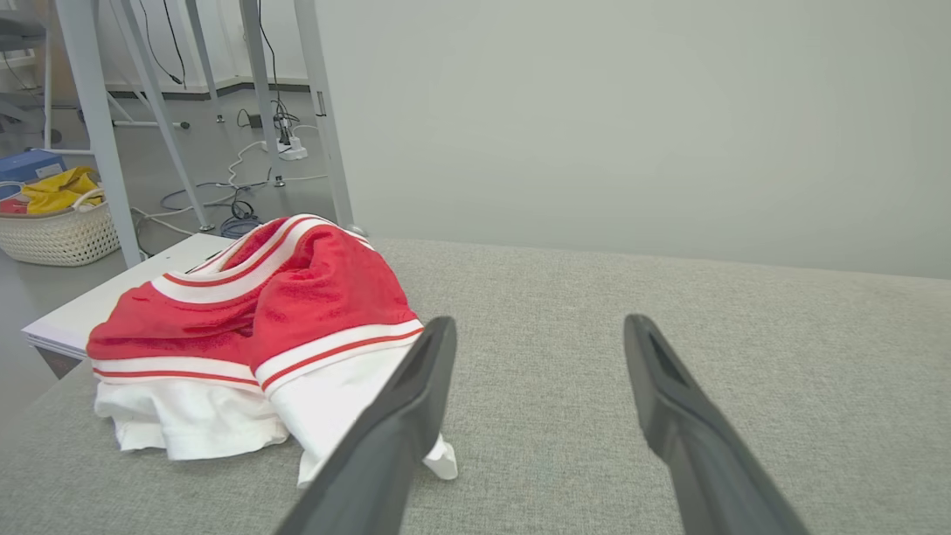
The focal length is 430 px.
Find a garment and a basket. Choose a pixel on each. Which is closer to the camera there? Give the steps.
Garment: pixel (253, 349), depth: about 23.2 cm
Basket: pixel (47, 231), depth: about 95.6 cm
Depths: 23.2 < 95.6
Closer to the camera: garment
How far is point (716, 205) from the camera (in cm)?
64.8
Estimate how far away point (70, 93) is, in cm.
187.3
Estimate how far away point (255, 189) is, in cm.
149.9
